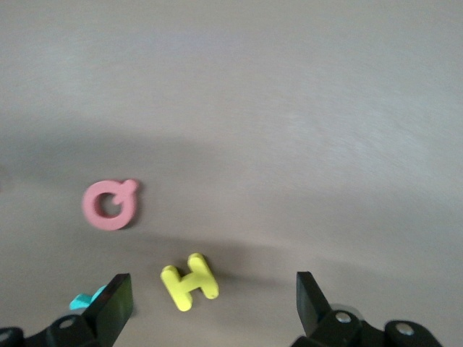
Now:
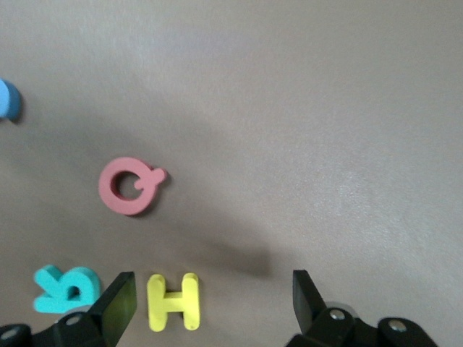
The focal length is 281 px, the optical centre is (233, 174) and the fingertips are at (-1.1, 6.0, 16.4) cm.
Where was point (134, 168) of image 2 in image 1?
[109, 188]
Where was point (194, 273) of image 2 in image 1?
[197, 253]
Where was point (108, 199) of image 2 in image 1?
[98, 221]
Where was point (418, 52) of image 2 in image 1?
out of view
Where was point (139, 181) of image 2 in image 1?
[117, 197]
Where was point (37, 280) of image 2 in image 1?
[73, 309]
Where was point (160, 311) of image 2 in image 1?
[181, 293]
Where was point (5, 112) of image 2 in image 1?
out of view
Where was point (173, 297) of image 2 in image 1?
[187, 278]
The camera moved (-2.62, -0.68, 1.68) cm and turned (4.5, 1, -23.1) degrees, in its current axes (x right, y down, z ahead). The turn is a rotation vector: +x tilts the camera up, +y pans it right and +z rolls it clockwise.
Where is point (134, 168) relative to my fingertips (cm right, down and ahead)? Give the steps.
Same point in image 1: (109, 188)
Lens distortion: small
Without the rotation = (109, 188) rotated by (-4.5, -1, 23.1) degrees = (103, 159)
Disparity in x = 103 - 134 = -31 px
Pixels from centre = 103 - 233 = -130 px
Depth = (focal length * move right - pixels from centre * move ahead) / disparity = (281 * (-2.62) - (-130) * 1.68) / (-31) = (-736.22 - (-218.4)) / (-31) = -517.82 / (-31) = 16.7 cm
Right of the camera = (x - centre x) * depth / focal length = (134 - 233) * 16.7 / 281 = -5.9 cm
Down from the camera = (y - centre y) * depth / focal length = (168 - 174) * 16.7 / 281 = -0.4 cm
From the fingertips = (right, down, depth) - fingertips = (-5.9, -0.4, 16.7) - (-1.1, 6.0, 16.4) = (-4.8, -6.4, 0.3) cm
Between the fingers? no
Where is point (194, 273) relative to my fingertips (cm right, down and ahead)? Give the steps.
Same point in image 1: (197, 253)
Lens distortion: small
Without the rotation = (197, 253) rotated by (-4.5, -1, 23.1) degrees = (158, 255)
Disparity in x = 158 - 194 = -36 px
Pixels from centre = 158 - 233 = -75 px
Depth = (focal length * move right - pixels from centre * move ahead) / disparity = (281 * (-2.62) - (-75) * 1.68) / (-36) = (-736.22 - (-126)) / (-36) = -610.22 / (-36) = 17.0 cm
Right of the camera = (x - centre x) * depth / focal length = (194 - 233) * 17.0 / 281 = -2.4 cm
Down from the camera = (y - centre y) * depth / focal length = (273 - 174) * 17.0 / 281 = 6.0 cm
From the fingertips = (right, down, depth) - fingertips = (-2.4, 6.0, 17.0) - (-1.1, 6.0, 16.4) = (-1.3, 0.0, 0.6) cm
Between the fingers? maybe
